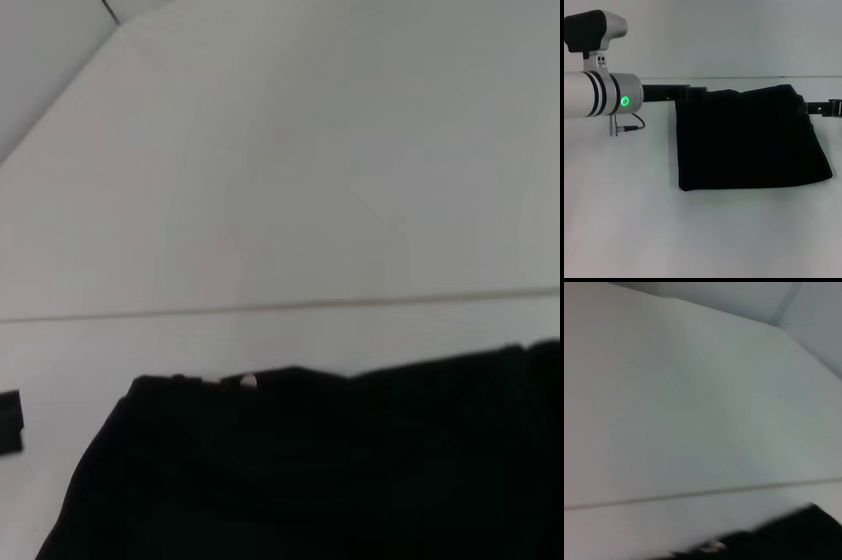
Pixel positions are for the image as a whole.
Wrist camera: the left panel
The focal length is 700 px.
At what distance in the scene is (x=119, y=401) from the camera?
410mm

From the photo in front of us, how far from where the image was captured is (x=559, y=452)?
0.908 ft

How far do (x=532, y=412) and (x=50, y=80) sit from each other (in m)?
0.829

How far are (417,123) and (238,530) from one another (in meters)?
0.308

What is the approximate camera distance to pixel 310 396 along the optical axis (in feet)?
1.154

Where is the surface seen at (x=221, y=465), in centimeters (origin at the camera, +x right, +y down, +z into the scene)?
(-2.8, 8.9, 34.1)

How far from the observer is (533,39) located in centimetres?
49.9

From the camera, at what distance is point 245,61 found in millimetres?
724

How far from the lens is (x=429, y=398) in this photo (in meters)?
0.317

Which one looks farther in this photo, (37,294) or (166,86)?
(166,86)

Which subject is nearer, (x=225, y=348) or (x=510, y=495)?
(x=510, y=495)

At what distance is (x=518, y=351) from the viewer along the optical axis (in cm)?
31.4

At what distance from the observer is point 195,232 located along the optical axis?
1.767ft

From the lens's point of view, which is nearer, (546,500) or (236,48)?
(546,500)

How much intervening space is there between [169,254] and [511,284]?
27.0 cm

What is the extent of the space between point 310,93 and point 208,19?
0.330 m

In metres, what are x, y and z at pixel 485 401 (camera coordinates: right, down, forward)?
(0.089, 0.053, 0.306)

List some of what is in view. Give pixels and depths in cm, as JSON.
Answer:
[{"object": "shirt", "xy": [369, 466], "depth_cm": 30.3}]
